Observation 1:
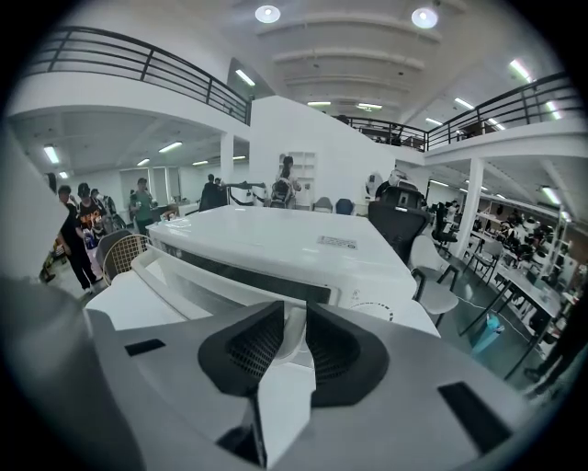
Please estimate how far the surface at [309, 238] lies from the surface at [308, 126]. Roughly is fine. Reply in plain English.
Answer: The real-world distance between the surface at [309, 238] and the surface at [308, 126] is approximately 13 feet.
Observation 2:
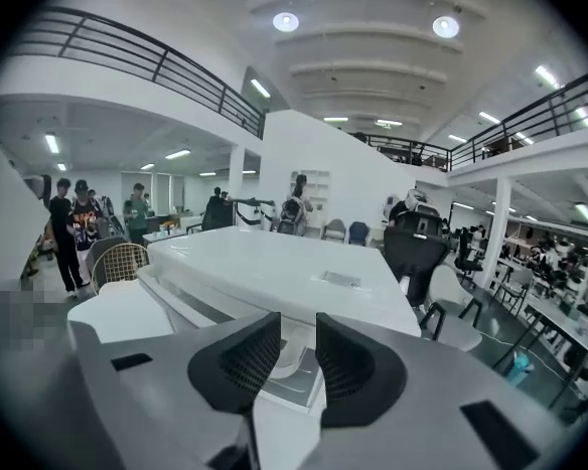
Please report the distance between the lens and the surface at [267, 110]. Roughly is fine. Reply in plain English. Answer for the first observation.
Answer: From the look of it, the surface at [267, 110] is 10 feet from the camera.
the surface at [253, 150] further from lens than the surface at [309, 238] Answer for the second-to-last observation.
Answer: yes
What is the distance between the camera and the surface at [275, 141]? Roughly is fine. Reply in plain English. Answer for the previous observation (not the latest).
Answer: The camera sees the surface at [275, 141] at a depth of 10 feet.
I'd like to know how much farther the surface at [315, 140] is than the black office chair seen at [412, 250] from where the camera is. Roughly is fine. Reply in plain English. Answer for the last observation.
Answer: The range offset of the surface at [315, 140] beyond the black office chair seen at [412, 250] is 8 feet.
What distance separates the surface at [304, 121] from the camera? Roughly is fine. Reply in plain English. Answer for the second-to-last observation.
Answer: The surface at [304, 121] is at a depth of 9 feet.
